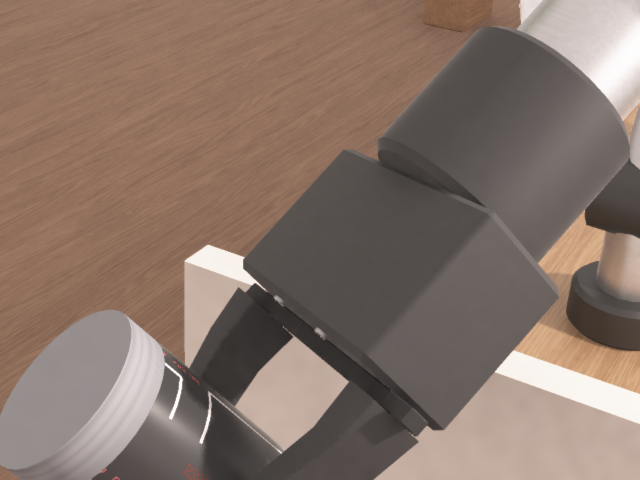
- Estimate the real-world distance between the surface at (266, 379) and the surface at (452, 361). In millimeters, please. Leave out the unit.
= 213
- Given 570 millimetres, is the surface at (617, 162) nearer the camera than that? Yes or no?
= Yes
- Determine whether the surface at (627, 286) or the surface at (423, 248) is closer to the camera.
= surface at (423, 248)
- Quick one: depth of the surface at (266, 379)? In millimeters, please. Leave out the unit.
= 549
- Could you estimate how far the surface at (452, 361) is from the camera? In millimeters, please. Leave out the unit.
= 350
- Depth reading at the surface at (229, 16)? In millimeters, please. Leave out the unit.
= 3786
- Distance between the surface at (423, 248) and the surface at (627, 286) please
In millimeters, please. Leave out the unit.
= 528
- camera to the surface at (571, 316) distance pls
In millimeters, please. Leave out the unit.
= 868
